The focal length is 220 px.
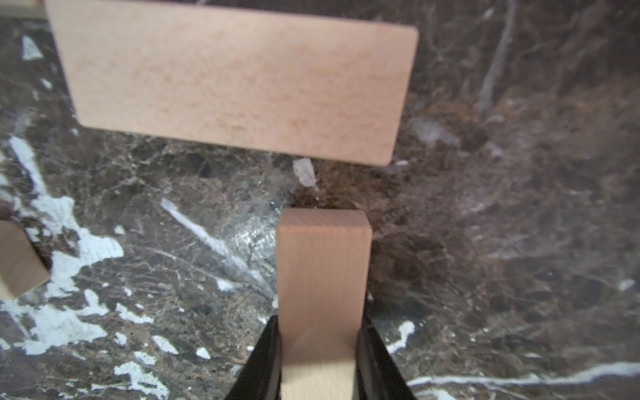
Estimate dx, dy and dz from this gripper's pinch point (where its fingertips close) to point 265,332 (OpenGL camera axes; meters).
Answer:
(-0.020, 0.006, 0.013)

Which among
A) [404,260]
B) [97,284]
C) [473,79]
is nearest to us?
[473,79]

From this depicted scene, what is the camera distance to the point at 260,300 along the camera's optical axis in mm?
101

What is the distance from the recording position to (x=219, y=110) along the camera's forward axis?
61mm

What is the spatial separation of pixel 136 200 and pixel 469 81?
121 millimetres

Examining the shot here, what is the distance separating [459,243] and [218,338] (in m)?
0.118

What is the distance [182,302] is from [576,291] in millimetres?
164

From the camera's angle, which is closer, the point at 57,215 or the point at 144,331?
the point at 57,215

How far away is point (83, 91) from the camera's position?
6.2cm

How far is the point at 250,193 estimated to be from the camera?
0.083 meters

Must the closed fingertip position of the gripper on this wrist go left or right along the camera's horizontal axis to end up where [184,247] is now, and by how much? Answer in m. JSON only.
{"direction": "left", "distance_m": 0.057}

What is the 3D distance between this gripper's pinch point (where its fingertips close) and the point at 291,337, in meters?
0.021

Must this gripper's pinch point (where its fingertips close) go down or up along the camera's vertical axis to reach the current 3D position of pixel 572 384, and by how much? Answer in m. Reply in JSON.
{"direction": "down", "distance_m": 0.028}

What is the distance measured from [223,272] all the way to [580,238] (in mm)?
134

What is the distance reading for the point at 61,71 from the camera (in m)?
0.074

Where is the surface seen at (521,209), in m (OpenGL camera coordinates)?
(0.068, -0.003, -0.075)

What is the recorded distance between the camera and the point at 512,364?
0.331 ft

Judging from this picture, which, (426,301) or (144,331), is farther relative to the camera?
(144,331)

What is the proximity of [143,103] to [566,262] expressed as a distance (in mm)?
146

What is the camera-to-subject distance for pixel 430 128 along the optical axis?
0.069 meters

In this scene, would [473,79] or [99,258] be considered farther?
[99,258]

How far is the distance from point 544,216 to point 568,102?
0.034 metres

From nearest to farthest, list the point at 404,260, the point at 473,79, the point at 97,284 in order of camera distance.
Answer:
the point at 473,79, the point at 404,260, the point at 97,284

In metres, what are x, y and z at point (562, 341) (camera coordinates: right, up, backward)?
(0.102, -0.055, -0.093)

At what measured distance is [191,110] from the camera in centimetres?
6.2

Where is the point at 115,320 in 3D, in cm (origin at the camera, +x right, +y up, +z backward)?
(-10.6, -5.9, -11.7)

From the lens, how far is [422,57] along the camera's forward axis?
6.2 centimetres
